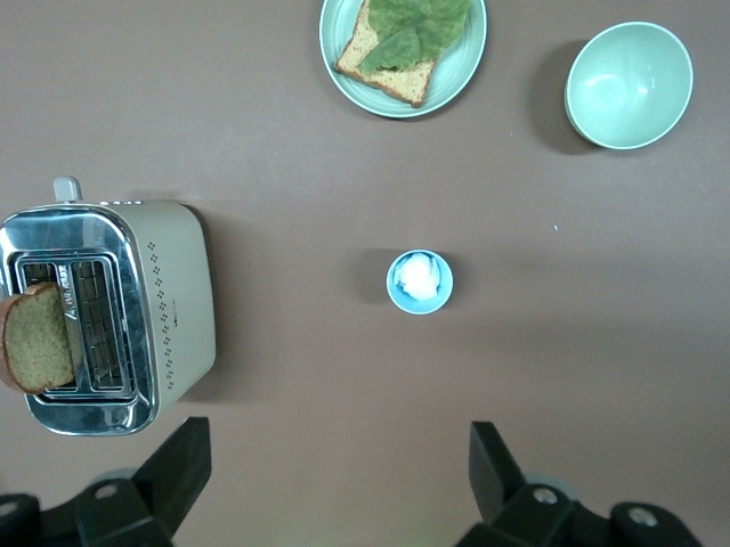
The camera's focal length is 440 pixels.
**Question:** More than 0.2 metres between the camera and the point at 454,76?
**Answer:** yes

**Question:** Is the point at 323,315 nearer the camera than the point at 41,344, or is it the reverse?
**Answer:** point at 41,344

**Question:** I'd like the distance from the camera to the point at 590,149. (Unit: m)
**Answer:** 0.555

**Question:** Which of these two is further from the camera: the point at 50,38, the point at 684,52?
**Answer:** point at 50,38

**Question:** Estimate the camera's range to the point at 80,262. (Unit: m)
**Answer:** 0.447

**Question:** How far is the point at 590,149 from the point at 50,38 in m?
**Answer:** 0.715

**Question:** Based on this photo, what's the distance between the point at 80,262 and the point at 684,52 in m?
**Answer:** 0.689

